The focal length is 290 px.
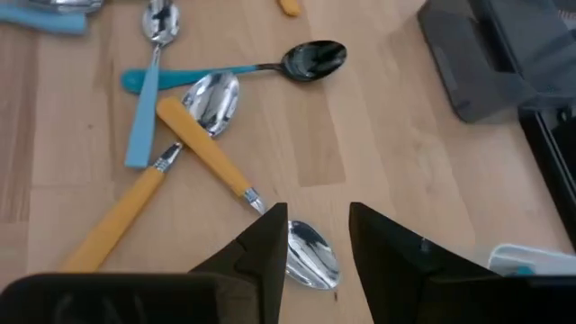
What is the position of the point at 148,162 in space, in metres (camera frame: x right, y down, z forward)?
(-0.105, -0.001, 0.213)

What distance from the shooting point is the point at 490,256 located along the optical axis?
198mm

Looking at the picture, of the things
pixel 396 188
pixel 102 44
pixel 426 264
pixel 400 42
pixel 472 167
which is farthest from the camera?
pixel 400 42

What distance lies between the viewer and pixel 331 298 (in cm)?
23.0

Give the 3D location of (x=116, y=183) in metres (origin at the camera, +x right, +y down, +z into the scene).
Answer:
(-0.122, 0.014, 0.202)

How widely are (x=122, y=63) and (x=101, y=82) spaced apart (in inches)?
0.92

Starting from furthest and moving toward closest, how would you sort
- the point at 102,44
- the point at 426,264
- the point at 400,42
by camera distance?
the point at 400,42 > the point at 102,44 > the point at 426,264

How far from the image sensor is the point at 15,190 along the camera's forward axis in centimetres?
18.1

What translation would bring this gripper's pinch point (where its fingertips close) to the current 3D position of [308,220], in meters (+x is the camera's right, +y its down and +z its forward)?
(0.004, 0.030, 0.135)

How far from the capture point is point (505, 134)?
380 millimetres

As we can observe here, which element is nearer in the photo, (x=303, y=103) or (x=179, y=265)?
(x=179, y=265)

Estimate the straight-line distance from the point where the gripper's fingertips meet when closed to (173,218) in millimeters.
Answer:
138

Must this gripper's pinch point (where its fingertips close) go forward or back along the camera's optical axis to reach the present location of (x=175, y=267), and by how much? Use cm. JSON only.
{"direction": "forward", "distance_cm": 8.9}

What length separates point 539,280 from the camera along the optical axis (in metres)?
0.035

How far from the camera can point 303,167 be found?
258 millimetres

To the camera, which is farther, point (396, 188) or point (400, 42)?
point (400, 42)

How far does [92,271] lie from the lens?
0.587ft

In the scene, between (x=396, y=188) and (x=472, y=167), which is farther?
(x=472, y=167)

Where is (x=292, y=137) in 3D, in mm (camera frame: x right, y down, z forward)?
(2, -23, 264)

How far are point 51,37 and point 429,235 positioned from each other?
0.363m

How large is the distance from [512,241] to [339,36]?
0.300 meters

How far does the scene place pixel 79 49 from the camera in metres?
0.222

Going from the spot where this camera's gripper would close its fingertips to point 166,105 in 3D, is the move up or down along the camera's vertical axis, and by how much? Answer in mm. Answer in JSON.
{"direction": "up", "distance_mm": 62}

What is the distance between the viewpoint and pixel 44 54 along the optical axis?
0.212 meters

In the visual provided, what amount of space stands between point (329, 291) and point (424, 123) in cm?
21.5

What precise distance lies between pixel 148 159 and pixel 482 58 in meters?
0.348

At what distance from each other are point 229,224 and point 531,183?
1.255ft
